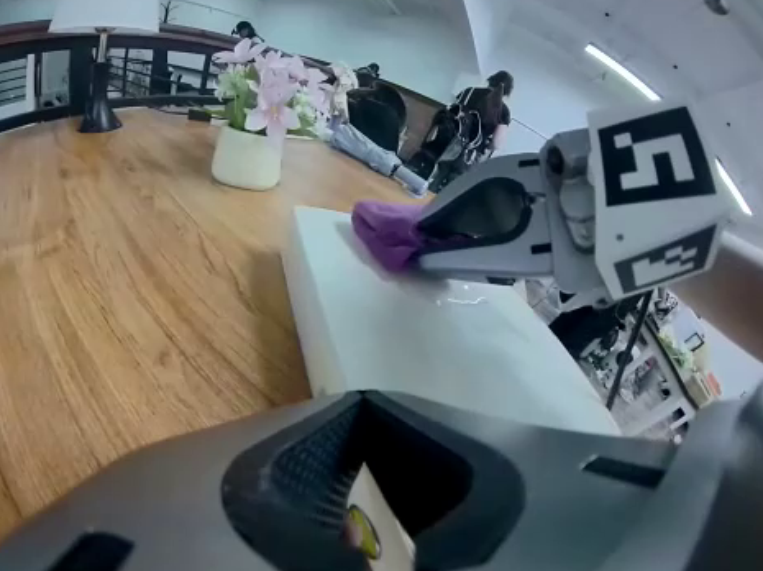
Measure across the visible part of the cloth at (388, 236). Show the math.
Real span ≈ 5.4 cm
Edge pixels: (356, 236), (422, 236)
Span in the image = 422 − 356 = 66 px
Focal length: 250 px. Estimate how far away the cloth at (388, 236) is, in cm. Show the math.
Depth = focal length × real span / span in the image = 250 × 5.4 / 66 = 20.5 cm
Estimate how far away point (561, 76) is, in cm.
259.2
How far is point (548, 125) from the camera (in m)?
2.99
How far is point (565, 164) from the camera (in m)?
0.11
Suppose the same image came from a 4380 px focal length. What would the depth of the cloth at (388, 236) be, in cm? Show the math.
Depth = focal length × real span / span in the image = 4380 × 5.4 / 66 = 358.4 cm
